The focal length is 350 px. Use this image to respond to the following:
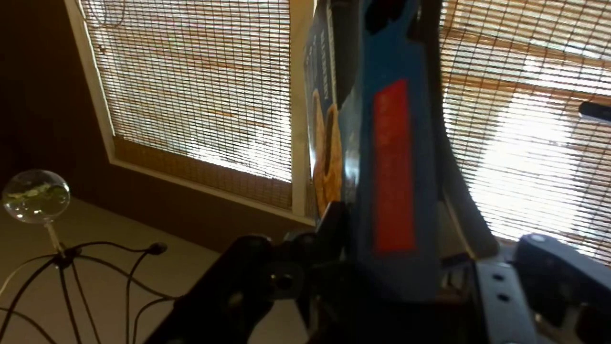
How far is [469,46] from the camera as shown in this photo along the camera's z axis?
112.6 centimetres

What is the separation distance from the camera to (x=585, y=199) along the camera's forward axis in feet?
3.899

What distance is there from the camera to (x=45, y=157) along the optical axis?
236.2 cm

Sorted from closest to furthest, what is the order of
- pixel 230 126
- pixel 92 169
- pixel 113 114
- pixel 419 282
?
pixel 419 282 < pixel 230 126 < pixel 113 114 < pixel 92 169

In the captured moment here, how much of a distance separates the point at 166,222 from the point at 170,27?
1.118 metres

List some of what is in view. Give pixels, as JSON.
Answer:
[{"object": "blue food box", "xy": [398, 167]}]

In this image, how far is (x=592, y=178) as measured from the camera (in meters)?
1.151

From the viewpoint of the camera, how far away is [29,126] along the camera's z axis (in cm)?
228.4

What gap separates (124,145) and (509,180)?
1.923m

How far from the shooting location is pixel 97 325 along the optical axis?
1.616 metres

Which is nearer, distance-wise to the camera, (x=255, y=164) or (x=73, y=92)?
(x=255, y=164)

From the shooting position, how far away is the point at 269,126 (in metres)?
1.565

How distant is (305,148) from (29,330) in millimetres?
1488

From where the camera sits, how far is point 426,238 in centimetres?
10.0

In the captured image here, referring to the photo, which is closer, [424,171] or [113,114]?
[424,171]

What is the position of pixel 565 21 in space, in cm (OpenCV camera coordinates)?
(74.1, -44.1, 100.8)

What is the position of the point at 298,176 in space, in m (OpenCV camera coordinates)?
(-0.041, 0.009, 1.530)

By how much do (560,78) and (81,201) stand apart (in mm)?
2709
